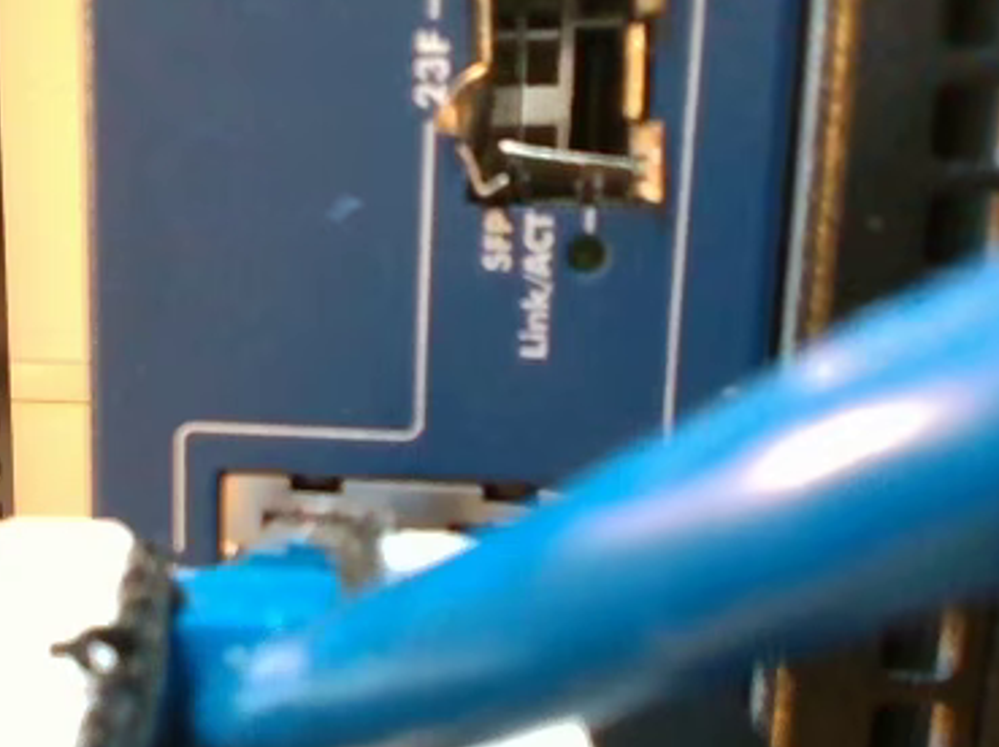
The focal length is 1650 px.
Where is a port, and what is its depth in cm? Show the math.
Location: (548, 120)
Opposite edges: (467, 69), (648, 69)
Apparent size = 648 − 467 = 181 px
True size ≈ 1.1 cm
Depth = focal length × true size / apparent size = 1650 × 1.1 / 181 = 10.0 cm
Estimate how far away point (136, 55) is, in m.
0.103
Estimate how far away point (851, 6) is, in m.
0.086
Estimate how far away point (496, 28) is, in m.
0.098
